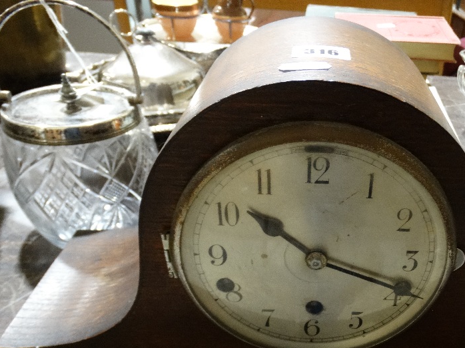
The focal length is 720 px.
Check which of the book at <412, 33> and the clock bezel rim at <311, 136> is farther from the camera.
I'd go with the book.
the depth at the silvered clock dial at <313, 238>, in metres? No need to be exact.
The depth is 0.40 m.
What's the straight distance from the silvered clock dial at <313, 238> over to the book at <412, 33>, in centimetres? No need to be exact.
Around 57 cm, point to point.
